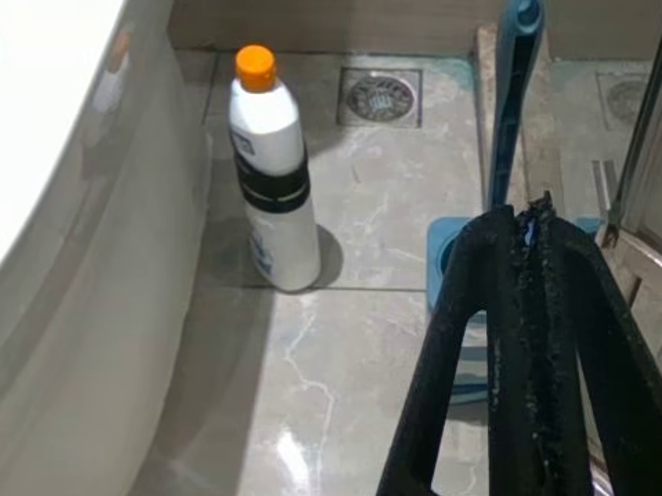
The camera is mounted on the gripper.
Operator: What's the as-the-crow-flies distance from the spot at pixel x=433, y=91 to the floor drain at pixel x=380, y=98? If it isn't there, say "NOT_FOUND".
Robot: I'd say 6.4 centimeters.
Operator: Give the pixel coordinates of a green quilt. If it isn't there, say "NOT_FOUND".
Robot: NOT_FOUND
